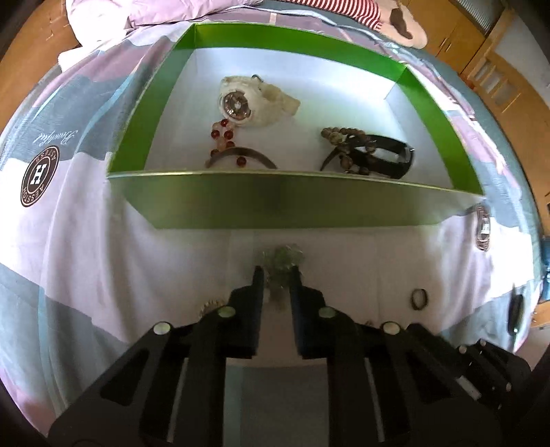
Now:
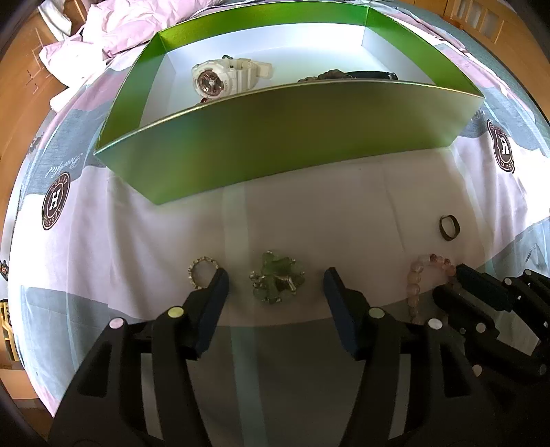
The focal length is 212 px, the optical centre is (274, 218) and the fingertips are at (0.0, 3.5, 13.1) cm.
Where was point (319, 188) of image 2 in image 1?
[319, 251]
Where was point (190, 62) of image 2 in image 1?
[216, 65]
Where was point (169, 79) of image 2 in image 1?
[190, 79]
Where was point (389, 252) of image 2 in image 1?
[366, 316]
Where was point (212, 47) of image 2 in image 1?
[243, 56]
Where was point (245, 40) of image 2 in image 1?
[277, 61]
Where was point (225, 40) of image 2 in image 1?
[258, 55]
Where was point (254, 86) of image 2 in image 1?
[277, 122]
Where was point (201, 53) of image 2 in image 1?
[230, 61]
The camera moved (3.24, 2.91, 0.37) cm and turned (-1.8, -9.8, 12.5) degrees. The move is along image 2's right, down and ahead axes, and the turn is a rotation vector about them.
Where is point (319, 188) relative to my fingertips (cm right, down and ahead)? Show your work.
Match in image 1: (319, 251)
Lens distortion: small
Corrected for the turn = (319, 251) rotated by (1.8, 9.8, -12.5) degrees = (364, 231)
Shift in x = 364 - 319 = 45 px
Pixels from centre = 364 - 274 = 90 px
Depth = (focal length * move right - pixels from centre * move ahead) / shift = (212 * 3.24 - 90 * 0.37) / 45 = (686.88 - 33.3) / 45 = 653.58 / 45 = 14.5 cm
Right of the camera = (x - centre x) * depth / focal length = (319 - 274) * 14.5 / 212 = 3.1 cm
Down from the camera = (y - centre y) * depth / focal length = (188 - 218) * 14.5 / 212 = -2.1 cm
Offset = (right, down, depth) - fingertips = (3.1, -2.1, 14.5) - (0.0, 3.5, 13.1) = (3.1, -5.6, 1.4) cm
If I closed now, would that point be between the fingertips? no
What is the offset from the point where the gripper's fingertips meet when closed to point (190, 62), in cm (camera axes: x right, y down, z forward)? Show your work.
Match in image 1: (216, 65)
Lens distortion: too large to triangulate
Depth by eye ~ 19.9 cm
Right of the camera ~ -10.8 cm
Down from the camera ~ -20.0 cm
Offset = (right, down, depth) - fingertips = (-10.8, -20.0, 19.9) - (0.0, 3.5, 13.1) = (-10.8, -23.5, 6.8) cm
If I closed now, would that point be between the fingertips? no
